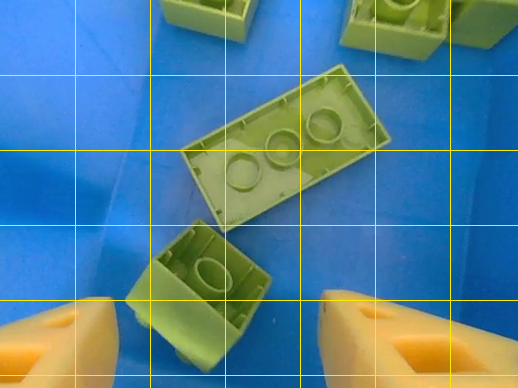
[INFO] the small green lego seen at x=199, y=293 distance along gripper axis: 32 mm
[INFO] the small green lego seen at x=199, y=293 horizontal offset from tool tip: 5 mm left
